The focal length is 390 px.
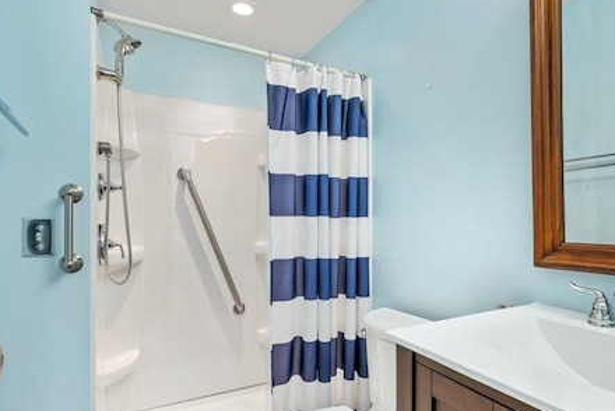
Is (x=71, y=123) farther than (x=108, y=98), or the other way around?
(x=108, y=98)

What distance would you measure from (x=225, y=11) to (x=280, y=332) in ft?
5.44

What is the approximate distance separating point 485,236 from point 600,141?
1.45ft

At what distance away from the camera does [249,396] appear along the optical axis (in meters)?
2.38

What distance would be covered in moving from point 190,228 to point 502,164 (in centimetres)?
178

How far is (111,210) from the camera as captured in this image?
6.87 feet

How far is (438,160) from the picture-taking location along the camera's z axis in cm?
148

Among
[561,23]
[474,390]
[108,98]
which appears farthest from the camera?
[108,98]

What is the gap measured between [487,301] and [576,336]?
14.9 inches

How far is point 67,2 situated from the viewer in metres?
1.30

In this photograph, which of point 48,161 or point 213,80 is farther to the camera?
point 213,80

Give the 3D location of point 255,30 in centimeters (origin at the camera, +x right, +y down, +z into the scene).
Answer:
(-29, -100, 229)

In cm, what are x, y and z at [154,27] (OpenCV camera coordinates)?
(-55, -65, 151)

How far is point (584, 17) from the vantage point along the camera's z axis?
101 centimetres

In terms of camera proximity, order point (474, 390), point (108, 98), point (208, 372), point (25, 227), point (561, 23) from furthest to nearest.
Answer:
point (208, 372)
point (108, 98)
point (25, 227)
point (561, 23)
point (474, 390)

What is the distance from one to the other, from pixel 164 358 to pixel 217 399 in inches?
15.8

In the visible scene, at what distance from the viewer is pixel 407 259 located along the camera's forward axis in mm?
1627

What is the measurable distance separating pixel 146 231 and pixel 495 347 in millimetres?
1928

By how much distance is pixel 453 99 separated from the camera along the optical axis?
1412 millimetres

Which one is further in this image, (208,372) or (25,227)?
(208,372)

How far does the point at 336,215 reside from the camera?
173 cm

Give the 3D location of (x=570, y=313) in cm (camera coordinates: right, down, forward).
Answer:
(71, 29, 96)

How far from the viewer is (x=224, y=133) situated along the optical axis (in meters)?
2.45
